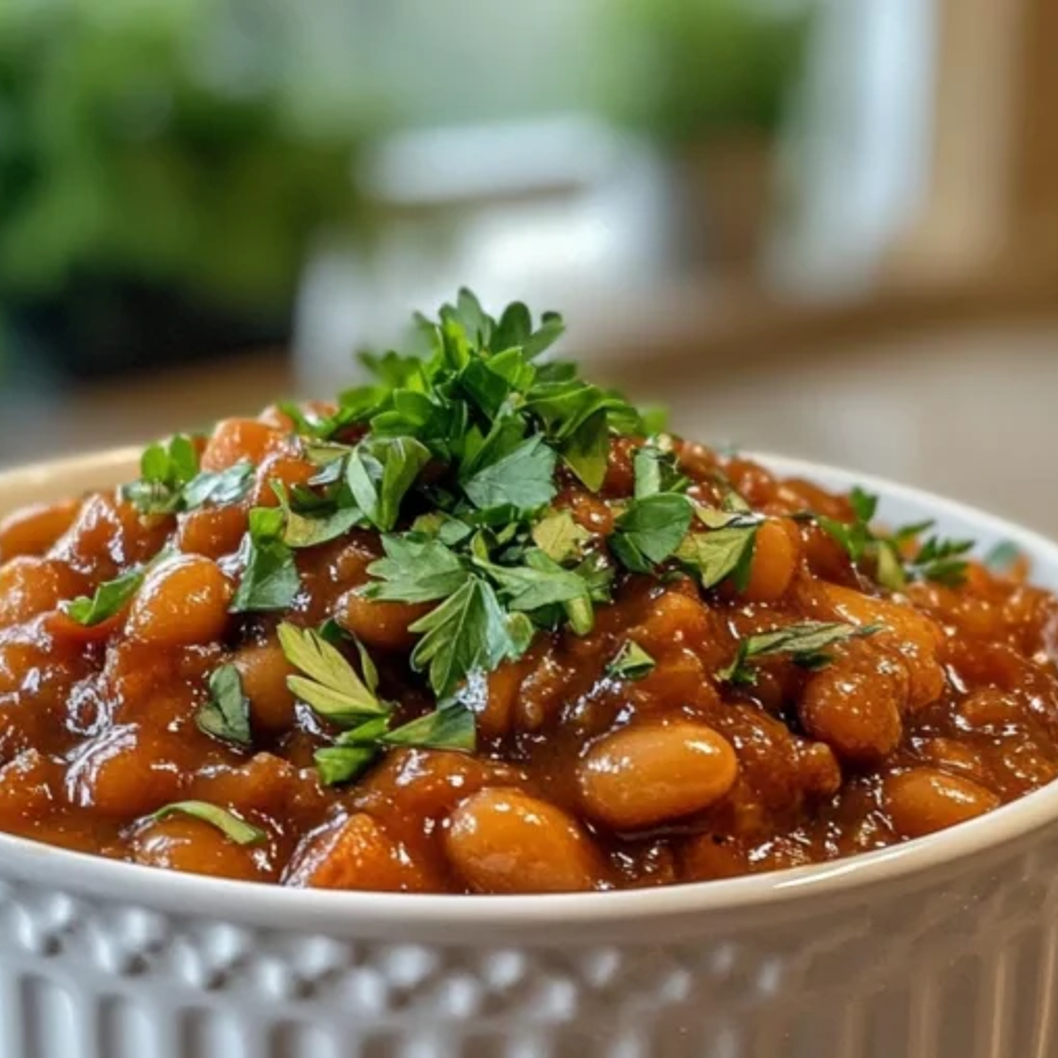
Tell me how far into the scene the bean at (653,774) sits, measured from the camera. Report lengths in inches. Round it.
Roughly 13 in.
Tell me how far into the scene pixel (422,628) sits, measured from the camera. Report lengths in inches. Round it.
Roughly 14 in.
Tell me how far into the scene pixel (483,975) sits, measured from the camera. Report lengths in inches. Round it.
Roughly 13 in.
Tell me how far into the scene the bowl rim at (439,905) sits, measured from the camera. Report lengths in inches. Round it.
Roughly 12 in.
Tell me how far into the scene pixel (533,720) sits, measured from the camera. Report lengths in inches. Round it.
Roughly 14 in.
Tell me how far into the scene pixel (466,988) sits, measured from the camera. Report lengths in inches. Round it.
Roughly 13 in.
